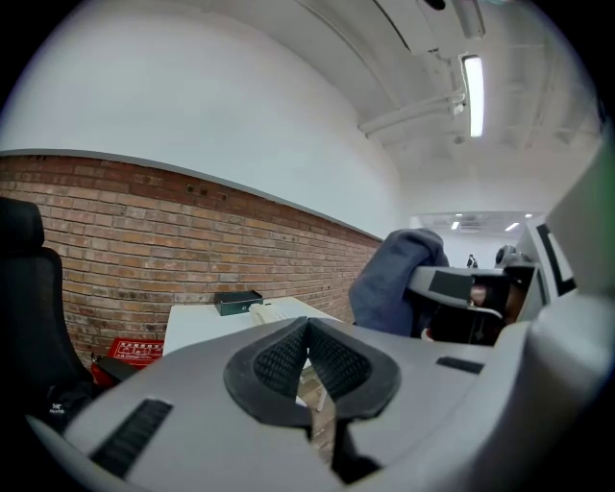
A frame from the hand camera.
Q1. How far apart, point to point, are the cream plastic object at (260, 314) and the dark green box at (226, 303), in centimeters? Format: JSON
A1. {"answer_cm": 21.6}

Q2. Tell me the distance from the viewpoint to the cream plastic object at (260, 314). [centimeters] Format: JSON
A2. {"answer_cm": 57.5}

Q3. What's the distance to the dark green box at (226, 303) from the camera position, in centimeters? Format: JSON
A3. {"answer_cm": 64.2}

